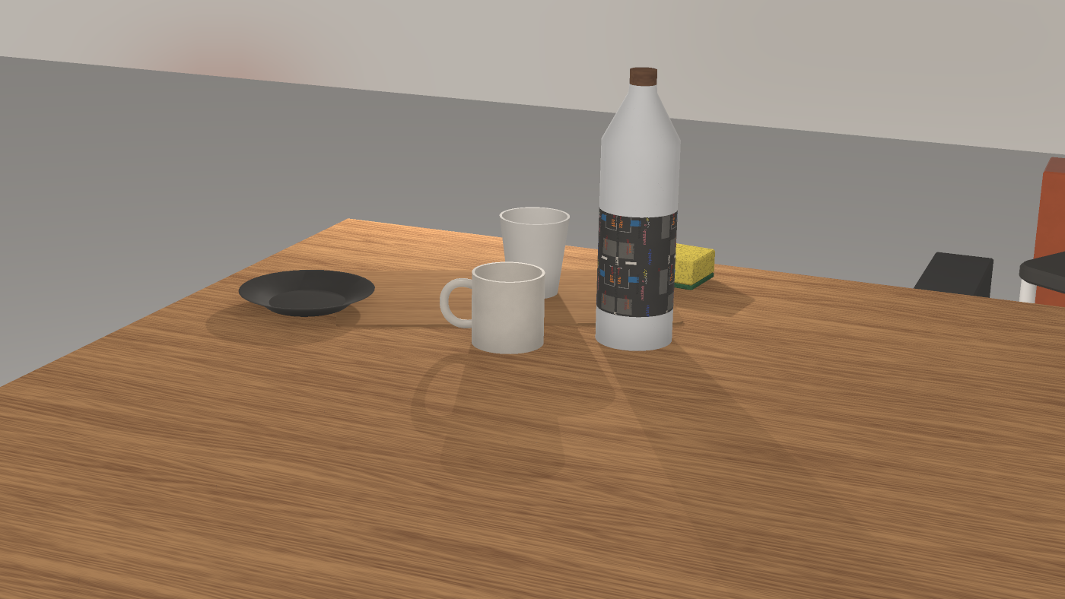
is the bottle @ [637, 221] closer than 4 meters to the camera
yes
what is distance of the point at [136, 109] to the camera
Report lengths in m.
6.62
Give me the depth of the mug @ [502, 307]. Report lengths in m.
1.82
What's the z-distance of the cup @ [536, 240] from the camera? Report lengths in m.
1.99
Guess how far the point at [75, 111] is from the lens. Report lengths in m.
6.57
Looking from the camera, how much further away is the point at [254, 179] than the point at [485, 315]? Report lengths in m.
3.69
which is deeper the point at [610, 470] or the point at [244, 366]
point at [244, 366]
